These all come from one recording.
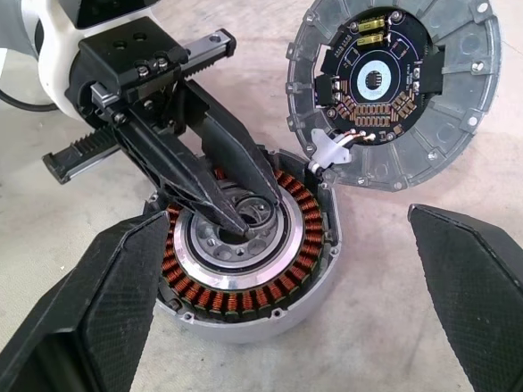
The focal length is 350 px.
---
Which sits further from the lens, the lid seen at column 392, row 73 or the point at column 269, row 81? point at column 269, row 81
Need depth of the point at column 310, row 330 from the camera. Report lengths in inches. 6.8
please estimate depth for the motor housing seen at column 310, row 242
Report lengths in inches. 6.1
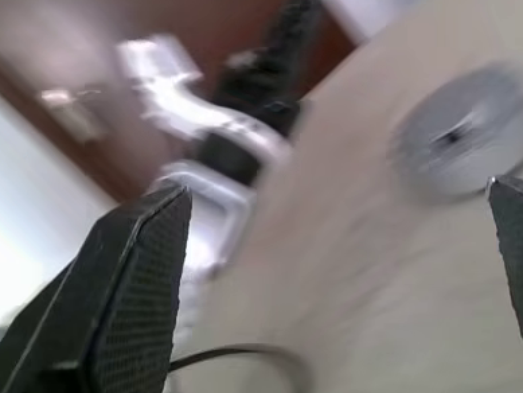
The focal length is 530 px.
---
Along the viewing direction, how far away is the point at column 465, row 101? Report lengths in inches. 13.2
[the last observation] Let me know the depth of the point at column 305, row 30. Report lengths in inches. 13.5
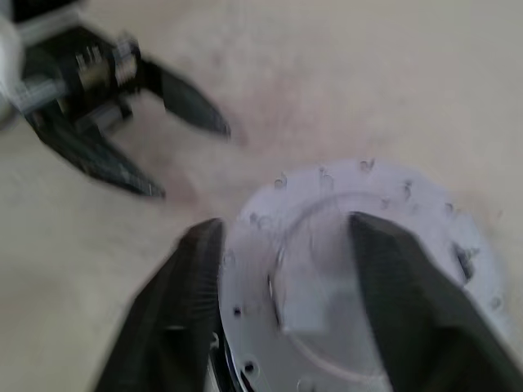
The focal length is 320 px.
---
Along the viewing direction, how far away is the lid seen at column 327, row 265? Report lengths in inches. 4.0
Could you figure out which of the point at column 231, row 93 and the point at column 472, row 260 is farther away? point at column 231, row 93
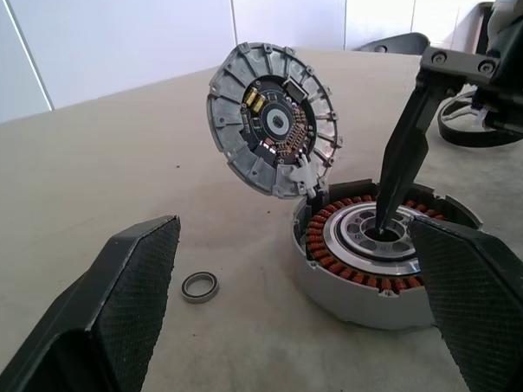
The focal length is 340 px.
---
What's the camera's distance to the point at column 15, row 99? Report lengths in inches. 20.6
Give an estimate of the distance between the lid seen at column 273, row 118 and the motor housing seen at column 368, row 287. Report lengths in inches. 3.7
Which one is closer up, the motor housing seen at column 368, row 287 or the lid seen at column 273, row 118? motor housing
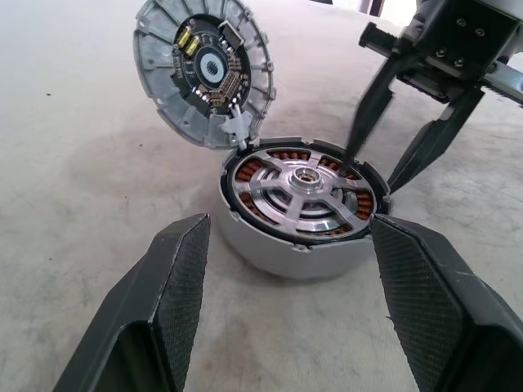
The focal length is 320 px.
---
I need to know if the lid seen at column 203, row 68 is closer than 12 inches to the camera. Yes.
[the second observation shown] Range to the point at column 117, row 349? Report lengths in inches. 2.7
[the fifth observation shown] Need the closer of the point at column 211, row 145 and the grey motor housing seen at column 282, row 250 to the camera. grey motor housing seen at column 282, row 250
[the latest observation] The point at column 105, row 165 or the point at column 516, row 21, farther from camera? point at column 105, row 165
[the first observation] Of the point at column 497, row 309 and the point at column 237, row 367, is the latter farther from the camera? Yes.
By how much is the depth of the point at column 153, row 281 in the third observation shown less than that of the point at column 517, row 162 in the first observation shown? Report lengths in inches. 5.2
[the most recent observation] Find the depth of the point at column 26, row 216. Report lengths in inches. 6.6
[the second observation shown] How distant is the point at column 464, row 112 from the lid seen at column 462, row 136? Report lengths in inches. 0.7
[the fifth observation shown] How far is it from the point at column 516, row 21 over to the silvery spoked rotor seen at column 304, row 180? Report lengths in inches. 4.8
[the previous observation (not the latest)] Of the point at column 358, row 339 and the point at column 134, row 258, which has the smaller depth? point at column 134, row 258
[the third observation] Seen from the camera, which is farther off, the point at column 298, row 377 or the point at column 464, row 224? point at column 464, row 224
